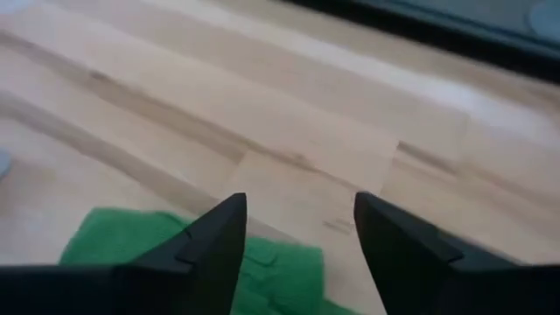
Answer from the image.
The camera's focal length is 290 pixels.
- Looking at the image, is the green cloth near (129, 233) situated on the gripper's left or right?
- Left.
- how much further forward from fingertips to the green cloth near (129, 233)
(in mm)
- 6 mm.
